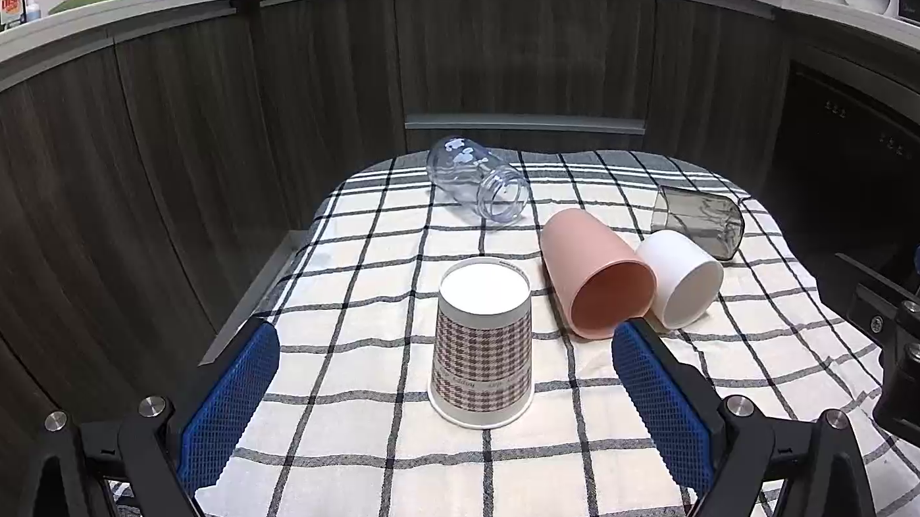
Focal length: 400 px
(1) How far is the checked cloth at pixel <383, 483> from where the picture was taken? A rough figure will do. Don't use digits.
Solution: One hundred ninety-one millimetres.
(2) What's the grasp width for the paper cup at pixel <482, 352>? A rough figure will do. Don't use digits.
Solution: Fifty-five millimetres.
